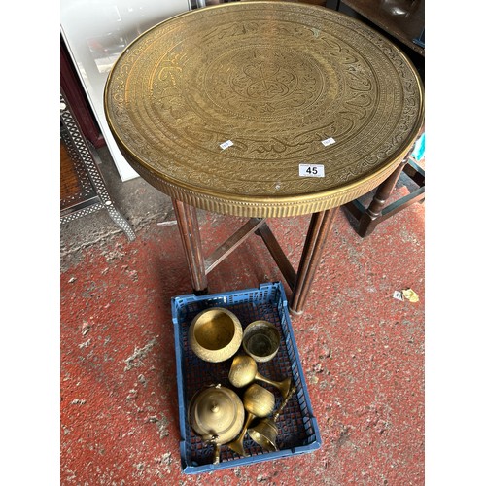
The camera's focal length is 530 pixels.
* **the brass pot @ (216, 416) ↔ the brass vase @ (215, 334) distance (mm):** 208
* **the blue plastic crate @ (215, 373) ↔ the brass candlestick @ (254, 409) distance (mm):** 156
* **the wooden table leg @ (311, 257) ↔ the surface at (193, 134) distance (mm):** 359
